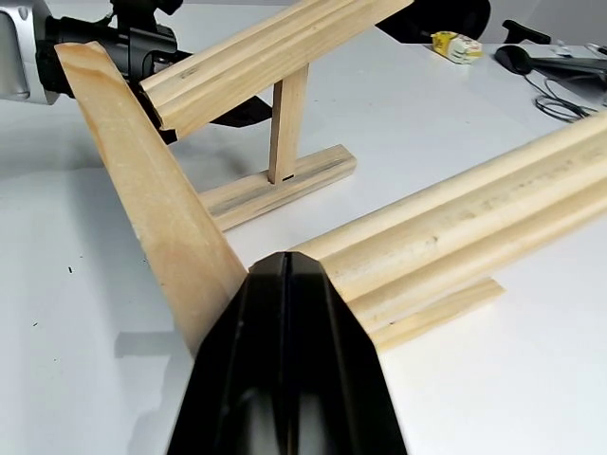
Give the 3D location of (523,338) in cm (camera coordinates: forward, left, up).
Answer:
(23.6, -18.7, -7.7)

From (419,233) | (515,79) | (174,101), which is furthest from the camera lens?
(515,79)

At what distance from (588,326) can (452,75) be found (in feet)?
1.548

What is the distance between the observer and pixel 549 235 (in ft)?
0.428

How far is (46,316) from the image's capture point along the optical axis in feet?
0.671

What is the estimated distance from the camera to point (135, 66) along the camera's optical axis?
0.727 feet

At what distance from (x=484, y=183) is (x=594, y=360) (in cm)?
22.3

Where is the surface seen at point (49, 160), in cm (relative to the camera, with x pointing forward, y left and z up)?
(29.5, 25.1, 8.6)

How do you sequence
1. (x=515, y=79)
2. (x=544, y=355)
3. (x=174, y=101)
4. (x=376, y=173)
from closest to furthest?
(x=174, y=101)
(x=544, y=355)
(x=376, y=173)
(x=515, y=79)

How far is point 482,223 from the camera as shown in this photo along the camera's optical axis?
0.124 metres

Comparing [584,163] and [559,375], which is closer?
[584,163]

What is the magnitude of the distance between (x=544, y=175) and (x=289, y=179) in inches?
8.08

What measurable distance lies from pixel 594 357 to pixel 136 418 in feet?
1.141

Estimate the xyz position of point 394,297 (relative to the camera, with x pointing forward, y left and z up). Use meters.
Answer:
(0.119, -0.041, -0.022)

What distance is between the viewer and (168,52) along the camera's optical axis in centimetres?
22.9

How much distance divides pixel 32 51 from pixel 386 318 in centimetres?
28.6

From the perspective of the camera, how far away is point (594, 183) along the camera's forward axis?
0.442 feet

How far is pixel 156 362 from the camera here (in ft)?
0.644

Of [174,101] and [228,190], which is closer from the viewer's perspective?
[174,101]

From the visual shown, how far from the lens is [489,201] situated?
0.418ft

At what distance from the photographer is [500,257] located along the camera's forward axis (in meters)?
0.124

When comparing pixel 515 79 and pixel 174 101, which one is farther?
pixel 515 79

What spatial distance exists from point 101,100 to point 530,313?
354 millimetres
